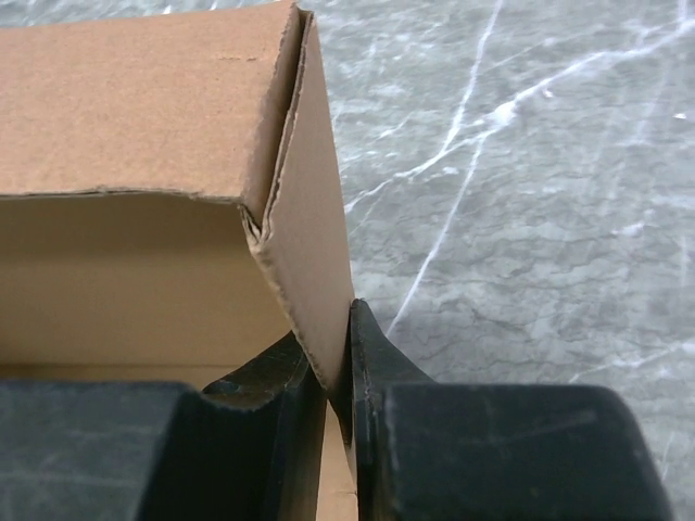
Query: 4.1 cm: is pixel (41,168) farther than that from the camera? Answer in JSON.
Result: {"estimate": true}
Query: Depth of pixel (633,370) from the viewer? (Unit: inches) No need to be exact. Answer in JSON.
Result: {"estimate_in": 8}
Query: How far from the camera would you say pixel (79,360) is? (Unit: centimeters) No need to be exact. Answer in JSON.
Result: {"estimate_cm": 22}
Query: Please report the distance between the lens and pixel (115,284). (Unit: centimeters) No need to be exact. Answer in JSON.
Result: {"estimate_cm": 16}
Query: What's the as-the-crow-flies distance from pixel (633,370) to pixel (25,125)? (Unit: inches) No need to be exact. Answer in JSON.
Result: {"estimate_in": 10}
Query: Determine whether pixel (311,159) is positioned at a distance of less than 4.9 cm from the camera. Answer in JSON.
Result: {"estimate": false}
